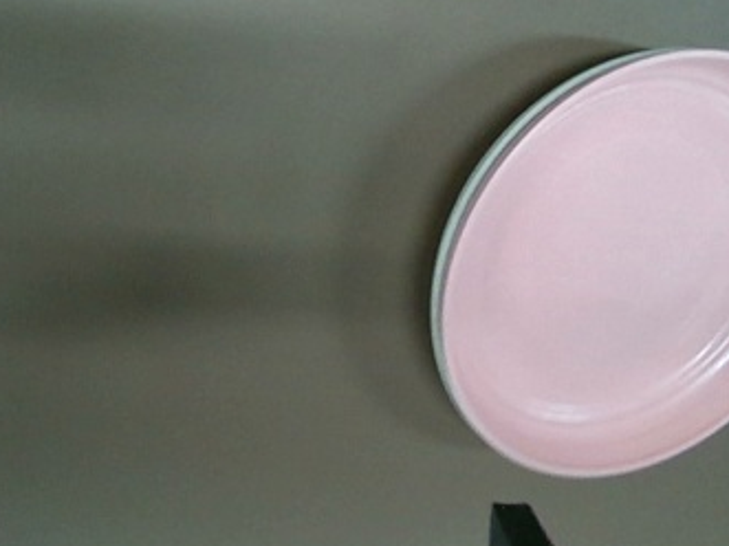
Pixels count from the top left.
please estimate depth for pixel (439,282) 35.4 centimeters.
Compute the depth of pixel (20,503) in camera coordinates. 34.6 centimeters.
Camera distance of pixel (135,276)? 32.6 centimeters.
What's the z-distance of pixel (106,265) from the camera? 32.0 centimeters.
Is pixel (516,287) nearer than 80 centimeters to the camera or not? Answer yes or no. Yes.
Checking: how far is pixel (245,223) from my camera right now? 33.3 centimeters.
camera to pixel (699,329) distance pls 42.4 centimeters.
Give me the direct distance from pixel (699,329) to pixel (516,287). 10.7 centimeters.
